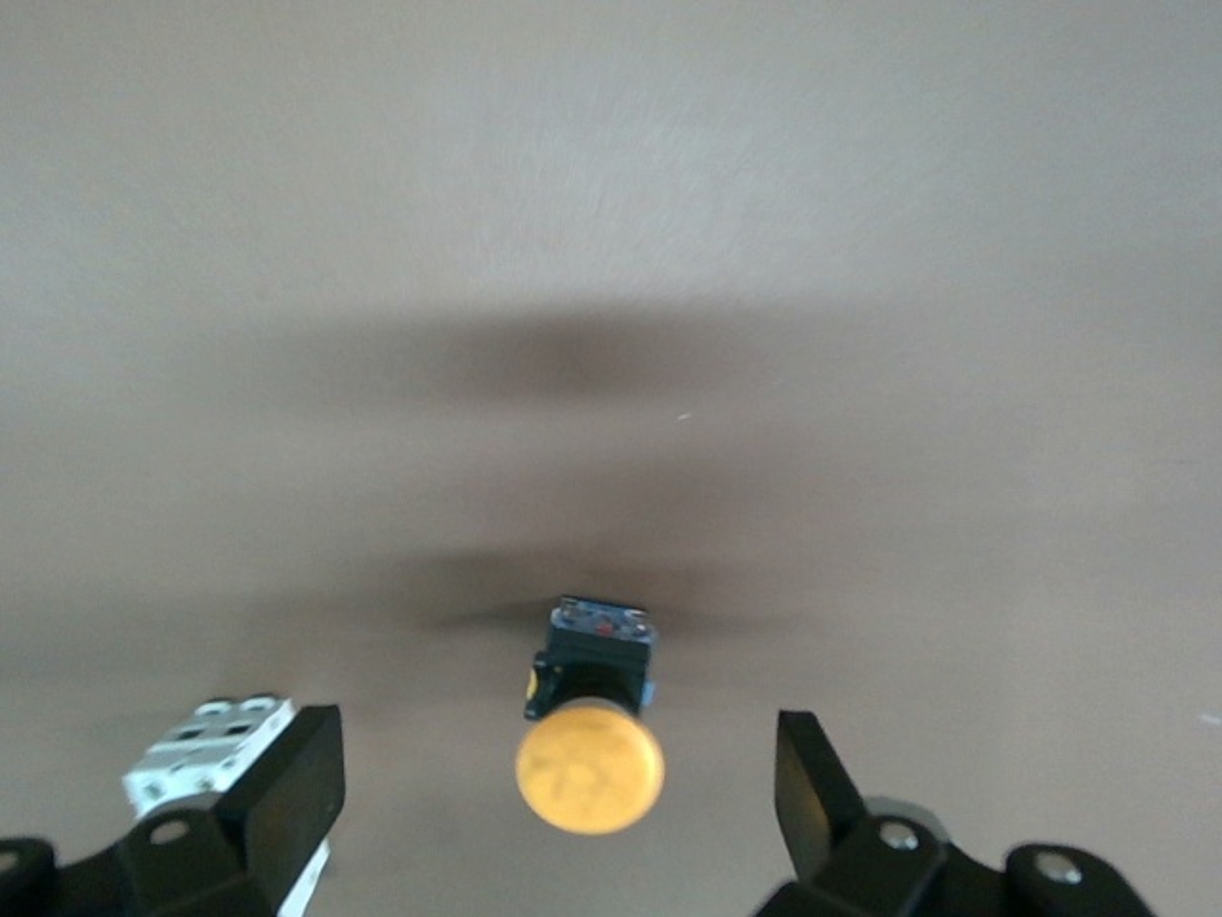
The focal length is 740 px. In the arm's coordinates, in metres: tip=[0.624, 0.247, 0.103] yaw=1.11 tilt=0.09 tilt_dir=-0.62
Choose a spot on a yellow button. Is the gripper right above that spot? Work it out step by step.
Yellow button: at (592, 768)
Going straight down, the gripper lands at: (587, 565)
Gap right in the image ≈ 0.004 m
Gap up in the image ≈ -0.029 m
Image right, in the arm's axes = (cos(yaw), sin(yaw)) = (cos(1.11), sin(1.11)) = (0.445, 0.896)
Image up, in the arm's axes = (-sin(yaw), cos(yaw)) = (-0.896, 0.445)
Move = gap right × image right + gap up × image up = 0.004 × (0.445, 0.896) + (-0.029) × (-0.896, 0.445) = (0.028, -0.009) m
New position = tip + move = (0.624, 0.247) + (0.028, -0.009) = (0.652, 0.238) m
Length of the move = √(0.028² + (-0.009)²) = 0.029 m
Lined up (within 0.02 m)? 0.029 ≥ 0.02, so no
